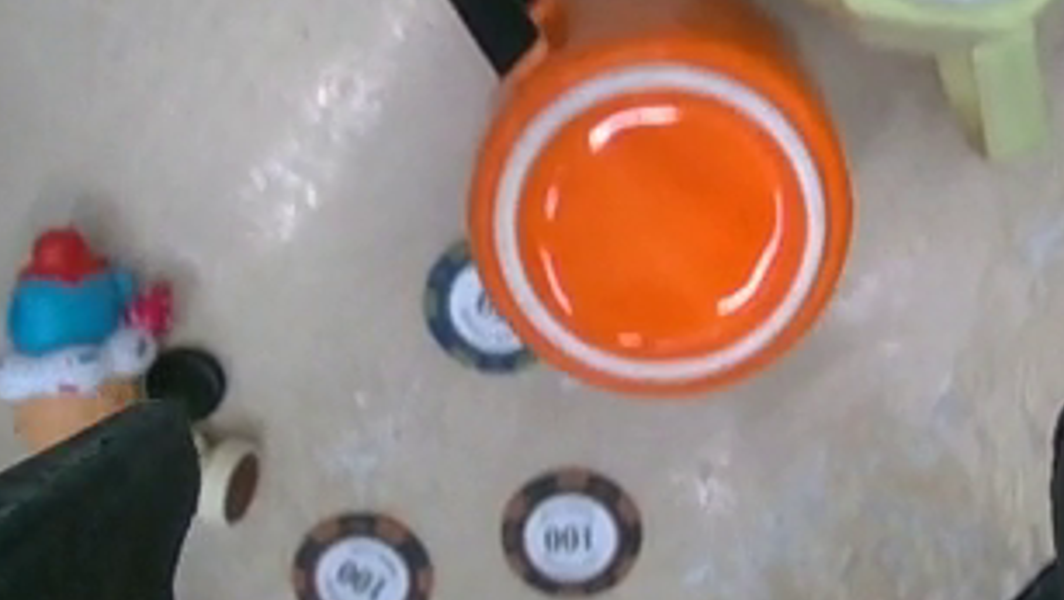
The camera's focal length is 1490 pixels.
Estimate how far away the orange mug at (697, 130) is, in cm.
31.1
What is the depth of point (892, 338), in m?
0.414
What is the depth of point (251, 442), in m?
0.416
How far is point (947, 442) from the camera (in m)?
0.423
